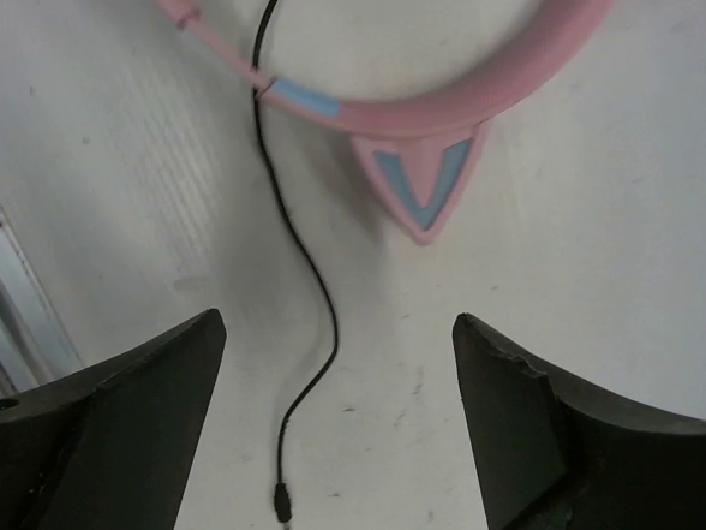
<question>I need to know which of the spot at pixel (217, 490) and the spot at pixel (294, 106) is farther from the camera. Tell me briefly.</question>
<answer>The spot at pixel (217, 490) is further.</answer>
<question>How far does the spot at pixel (514, 25) lie from the point of view of this shot, in inches? Tell me briefly.</question>
<answer>Roughly 7.3 in from the viewpoint.</answer>
<question>3.7 in: is the spot at pixel (312, 343) farther than that from the camera? True or false?</question>
<answer>True</answer>
<question>Can you measure the spot at pixel (514, 25) to the spot at pixel (281, 69), in inches? Tell me briefly.</question>
<answer>My estimate is 3.7 in.</answer>
<question>Find the real distance, not the image one, between the spot at pixel (156, 328) and the spot at pixel (214, 150). Use inches. Tell me briefly.</question>
<answer>My estimate is 3.2 in.</answer>
<question>How far back from the lens is the spot at pixel (156, 328), in inches? Tell me briefly.</question>
<answer>I'd estimate 8.0 in.</answer>
<question>Measure the straight-line distance from the spot at pixel (312, 343) to the spot at pixel (217, 490). Use inches. Tell me briefly.</question>
<answer>Just about 3.6 in.</answer>
<question>Depth estimate for the spot at pixel (281, 69), please. Use inches. Tell me briefly.</question>
<answer>Its depth is about 7.1 in.</answer>
